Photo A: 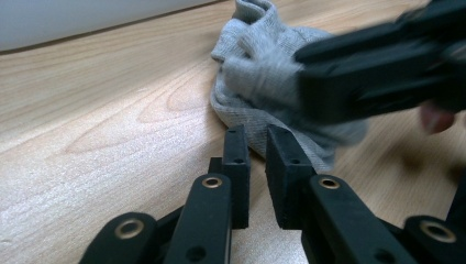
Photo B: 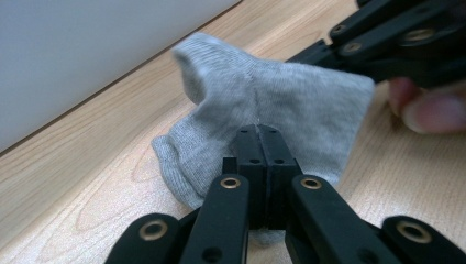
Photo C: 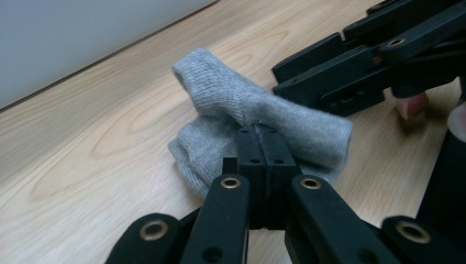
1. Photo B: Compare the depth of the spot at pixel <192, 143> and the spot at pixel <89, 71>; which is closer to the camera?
The spot at pixel <192, 143>.
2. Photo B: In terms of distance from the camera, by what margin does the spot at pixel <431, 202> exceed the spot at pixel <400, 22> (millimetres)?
by 25mm
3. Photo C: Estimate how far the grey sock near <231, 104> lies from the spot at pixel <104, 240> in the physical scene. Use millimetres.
They're about 77mm apart.
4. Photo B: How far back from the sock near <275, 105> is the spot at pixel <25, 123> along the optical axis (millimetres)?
Approximately 29mm.
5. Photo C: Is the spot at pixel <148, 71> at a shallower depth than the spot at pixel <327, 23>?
Yes.
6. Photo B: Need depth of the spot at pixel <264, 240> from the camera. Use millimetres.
I'd estimate 90mm.
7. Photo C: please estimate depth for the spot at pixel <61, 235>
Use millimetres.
Around 99mm.
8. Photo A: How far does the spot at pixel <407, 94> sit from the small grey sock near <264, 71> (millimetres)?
Somewhere around 47mm.
